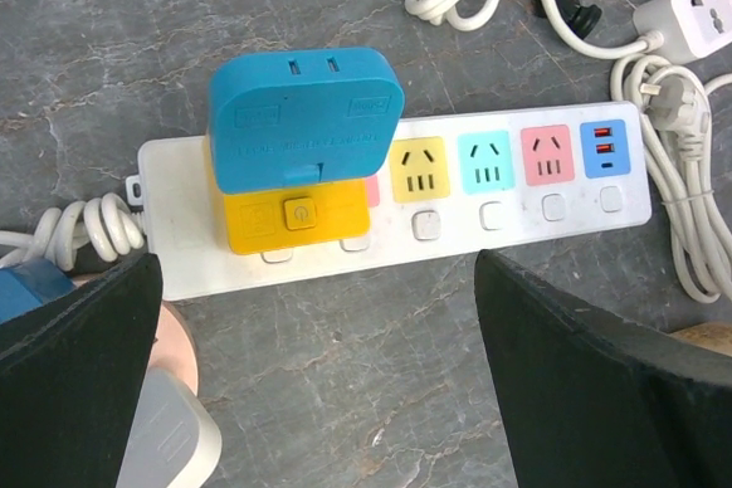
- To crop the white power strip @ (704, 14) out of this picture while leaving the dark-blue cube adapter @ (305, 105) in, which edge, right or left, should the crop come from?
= right
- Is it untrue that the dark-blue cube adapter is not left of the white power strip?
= yes
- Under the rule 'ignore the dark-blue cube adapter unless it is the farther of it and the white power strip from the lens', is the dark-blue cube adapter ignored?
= yes
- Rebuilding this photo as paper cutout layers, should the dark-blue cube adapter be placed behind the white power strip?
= no
